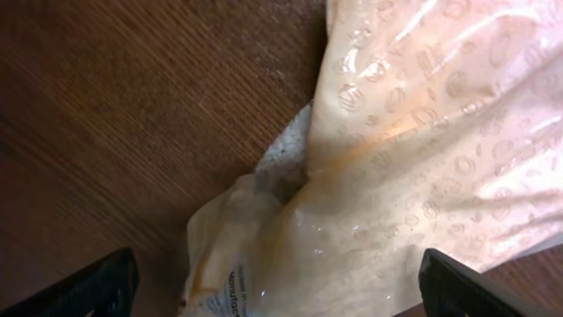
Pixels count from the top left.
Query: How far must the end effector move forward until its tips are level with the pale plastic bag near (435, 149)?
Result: 0.7 in
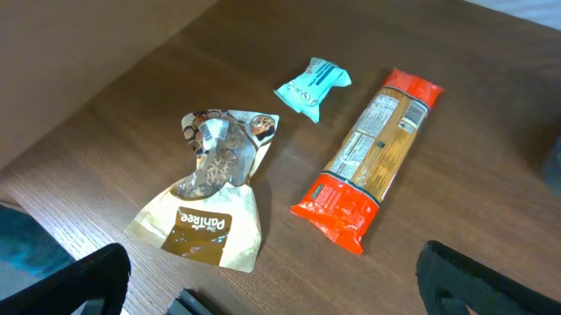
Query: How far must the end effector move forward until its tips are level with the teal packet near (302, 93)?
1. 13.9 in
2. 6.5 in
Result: 1
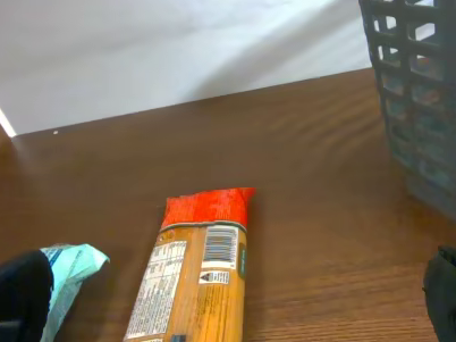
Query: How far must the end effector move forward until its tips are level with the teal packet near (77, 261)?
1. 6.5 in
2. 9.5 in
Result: 1
